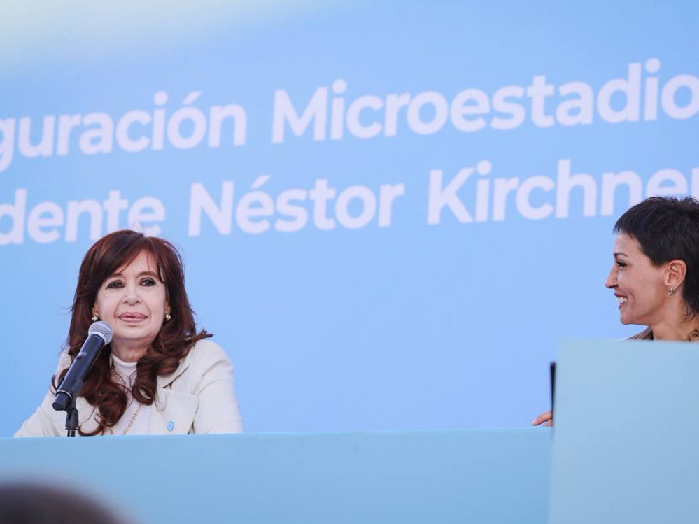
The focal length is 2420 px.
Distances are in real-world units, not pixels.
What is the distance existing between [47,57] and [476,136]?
2.12 m

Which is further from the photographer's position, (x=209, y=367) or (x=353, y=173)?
(x=353, y=173)

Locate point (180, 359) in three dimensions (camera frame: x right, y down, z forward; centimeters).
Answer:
(-45, 26, 650)

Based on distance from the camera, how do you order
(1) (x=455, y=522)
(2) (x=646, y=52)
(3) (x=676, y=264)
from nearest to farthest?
(1) (x=455, y=522) < (3) (x=676, y=264) < (2) (x=646, y=52)

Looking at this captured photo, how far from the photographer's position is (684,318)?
6151 mm

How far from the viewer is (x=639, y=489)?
2.85 m

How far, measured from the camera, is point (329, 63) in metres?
8.20

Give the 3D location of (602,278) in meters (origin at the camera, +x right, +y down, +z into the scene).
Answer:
(0.76, 0.05, 7.24)

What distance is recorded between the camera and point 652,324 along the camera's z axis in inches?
246

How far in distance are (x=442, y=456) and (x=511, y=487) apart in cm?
13

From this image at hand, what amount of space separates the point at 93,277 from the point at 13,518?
14.6ft

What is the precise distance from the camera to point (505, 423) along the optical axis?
7.21 meters

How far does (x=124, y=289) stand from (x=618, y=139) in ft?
5.31

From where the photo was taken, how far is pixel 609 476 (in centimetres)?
285

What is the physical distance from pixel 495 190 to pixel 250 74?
1.26 m

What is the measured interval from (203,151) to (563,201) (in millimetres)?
1572

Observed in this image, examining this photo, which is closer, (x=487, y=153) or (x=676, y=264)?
(x=676, y=264)

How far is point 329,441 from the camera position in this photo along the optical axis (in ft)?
12.4

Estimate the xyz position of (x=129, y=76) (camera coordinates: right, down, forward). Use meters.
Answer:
(-0.79, -0.67, 8.76)

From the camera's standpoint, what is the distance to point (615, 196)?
7.24m

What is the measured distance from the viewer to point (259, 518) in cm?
382

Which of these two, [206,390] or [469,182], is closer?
[206,390]

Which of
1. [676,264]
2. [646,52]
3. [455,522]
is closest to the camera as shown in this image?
[455,522]
